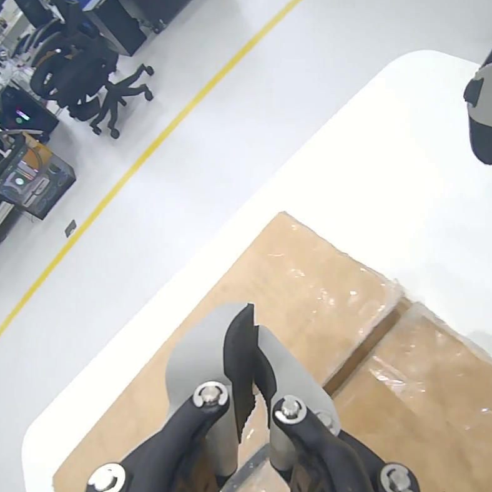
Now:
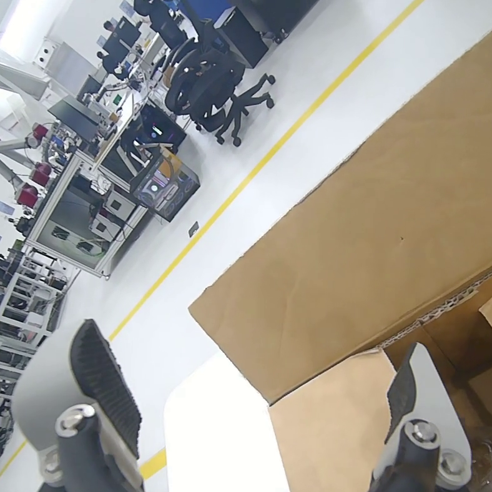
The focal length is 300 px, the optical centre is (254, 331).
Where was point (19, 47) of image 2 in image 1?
out of view
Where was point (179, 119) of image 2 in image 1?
[50, 104]
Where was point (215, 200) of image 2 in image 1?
[94, 196]
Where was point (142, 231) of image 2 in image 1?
[9, 230]
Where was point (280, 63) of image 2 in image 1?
[159, 54]
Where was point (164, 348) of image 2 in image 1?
[45, 365]
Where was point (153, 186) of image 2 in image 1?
[18, 179]
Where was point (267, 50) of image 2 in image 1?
[145, 39]
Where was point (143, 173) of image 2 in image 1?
[4, 164]
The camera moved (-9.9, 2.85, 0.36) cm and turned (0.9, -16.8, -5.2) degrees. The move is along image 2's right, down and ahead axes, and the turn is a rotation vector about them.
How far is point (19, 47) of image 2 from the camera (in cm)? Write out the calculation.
Same point in image 1: out of view, so can't triangulate
Depth by eye ≈ 469.0 cm
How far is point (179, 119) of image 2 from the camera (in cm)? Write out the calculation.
Same point in image 1: (50, 104)
Lens distortion: too large to triangulate
Depth by eye ≈ 362.3 cm
